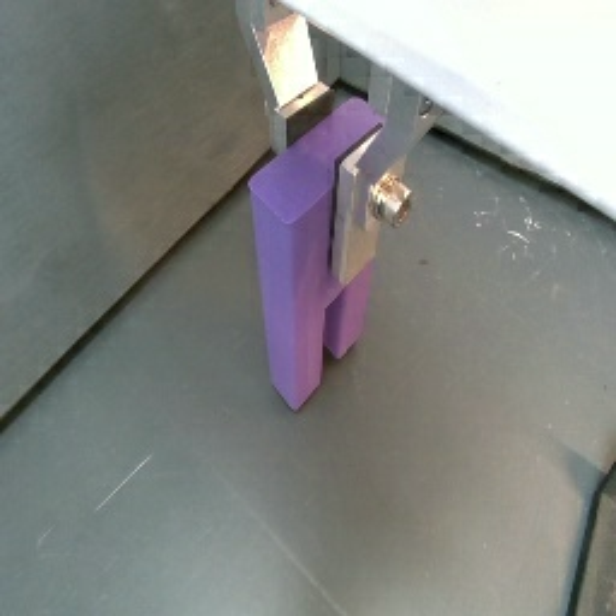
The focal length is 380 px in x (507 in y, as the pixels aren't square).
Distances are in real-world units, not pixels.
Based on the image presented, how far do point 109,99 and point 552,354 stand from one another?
0.279 metres

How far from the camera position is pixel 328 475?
0.183 metres

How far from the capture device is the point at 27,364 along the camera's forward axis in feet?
0.658

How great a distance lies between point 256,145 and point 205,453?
17.3 cm

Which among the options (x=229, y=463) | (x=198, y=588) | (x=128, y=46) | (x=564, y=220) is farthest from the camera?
(x=564, y=220)

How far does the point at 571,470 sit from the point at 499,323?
67 millimetres

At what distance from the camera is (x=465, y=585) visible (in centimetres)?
15.9

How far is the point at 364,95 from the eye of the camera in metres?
0.324

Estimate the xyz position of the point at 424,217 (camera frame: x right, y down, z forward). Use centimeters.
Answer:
(8.6, -4.8, 26.0)

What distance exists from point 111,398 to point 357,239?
0.150m

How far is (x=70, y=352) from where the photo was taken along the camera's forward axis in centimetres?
21.9

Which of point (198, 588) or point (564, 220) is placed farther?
point (564, 220)

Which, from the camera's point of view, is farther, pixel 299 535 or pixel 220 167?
pixel 220 167

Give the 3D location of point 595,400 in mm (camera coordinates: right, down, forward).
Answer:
(155, 35, 196)

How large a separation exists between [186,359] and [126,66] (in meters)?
0.140

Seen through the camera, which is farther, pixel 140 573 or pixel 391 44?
pixel 140 573

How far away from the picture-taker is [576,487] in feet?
0.578

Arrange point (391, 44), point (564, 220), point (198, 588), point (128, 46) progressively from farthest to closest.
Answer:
1. point (564, 220)
2. point (128, 46)
3. point (198, 588)
4. point (391, 44)

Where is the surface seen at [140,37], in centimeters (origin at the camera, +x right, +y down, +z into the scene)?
(-10.0, -12.8, 23.2)

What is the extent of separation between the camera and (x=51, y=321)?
207 millimetres

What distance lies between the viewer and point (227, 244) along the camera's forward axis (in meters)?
0.254

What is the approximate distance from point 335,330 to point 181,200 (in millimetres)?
122

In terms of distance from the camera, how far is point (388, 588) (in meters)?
0.160
